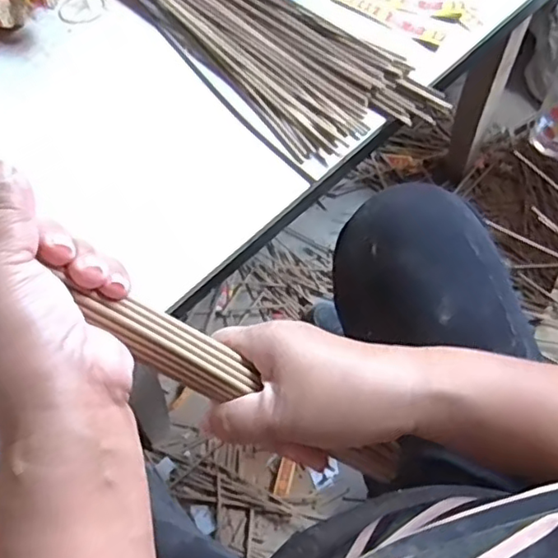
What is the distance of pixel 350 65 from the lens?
54.8 cm

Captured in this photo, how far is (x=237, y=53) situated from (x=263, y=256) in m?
0.43

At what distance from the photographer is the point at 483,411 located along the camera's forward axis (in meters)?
0.27

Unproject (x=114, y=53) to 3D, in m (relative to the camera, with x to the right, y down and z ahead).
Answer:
(-0.155, -0.213, 0.586)

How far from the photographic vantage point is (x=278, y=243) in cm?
98.1

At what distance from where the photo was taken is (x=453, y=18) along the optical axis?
0.59 m

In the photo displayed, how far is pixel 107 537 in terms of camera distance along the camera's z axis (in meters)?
0.23

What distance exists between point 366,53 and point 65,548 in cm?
47.7

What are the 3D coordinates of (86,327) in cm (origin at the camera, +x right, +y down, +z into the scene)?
(-7.9, 2.1, 24.5)

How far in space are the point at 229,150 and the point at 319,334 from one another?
0.28 meters

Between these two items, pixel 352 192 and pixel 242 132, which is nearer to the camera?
pixel 242 132

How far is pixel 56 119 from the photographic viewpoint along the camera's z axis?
556 millimetres

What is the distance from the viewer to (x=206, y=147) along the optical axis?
1.772 feet

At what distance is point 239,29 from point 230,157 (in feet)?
0.44

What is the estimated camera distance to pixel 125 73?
576 mm

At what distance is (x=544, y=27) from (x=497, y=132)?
0.713 feet

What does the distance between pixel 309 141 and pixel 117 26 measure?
0.761 feet

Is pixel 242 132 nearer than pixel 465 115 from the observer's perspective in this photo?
Yes

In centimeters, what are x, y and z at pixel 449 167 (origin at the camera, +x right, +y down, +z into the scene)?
(28.6, -18.4, 100.5)

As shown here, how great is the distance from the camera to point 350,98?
0.54 meters

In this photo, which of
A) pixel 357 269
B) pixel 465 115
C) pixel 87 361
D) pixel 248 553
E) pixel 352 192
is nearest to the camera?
pixel 87 361

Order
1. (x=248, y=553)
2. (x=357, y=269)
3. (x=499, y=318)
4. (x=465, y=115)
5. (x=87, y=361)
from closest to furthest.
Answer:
(x=87, y=361) < (x=499, y=318) < (x=357, y=269) < (x=248, y=553) < (x=465, y=115)

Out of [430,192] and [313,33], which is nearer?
[430,192]
